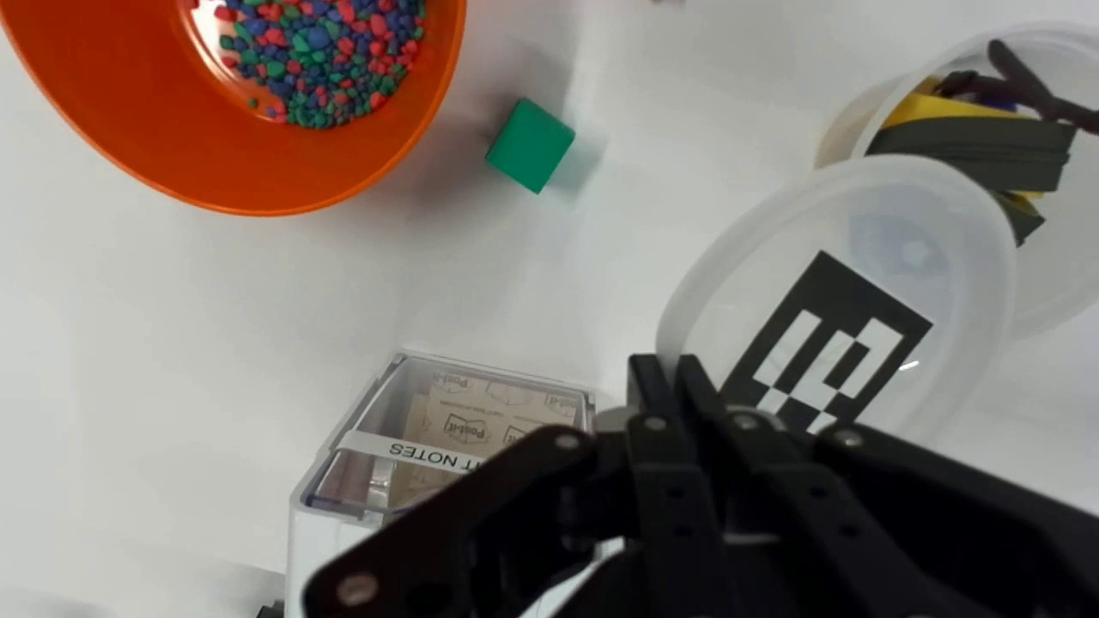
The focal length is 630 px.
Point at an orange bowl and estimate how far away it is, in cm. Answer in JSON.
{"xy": [129, 112], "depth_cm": 26.7}
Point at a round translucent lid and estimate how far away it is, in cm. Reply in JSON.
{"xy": [935, 360], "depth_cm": 19.4}
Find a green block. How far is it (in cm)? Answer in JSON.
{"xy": [530, 146], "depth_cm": 27.5}
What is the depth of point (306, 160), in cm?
28.4
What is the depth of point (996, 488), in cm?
10.5
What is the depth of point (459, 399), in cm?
33.0
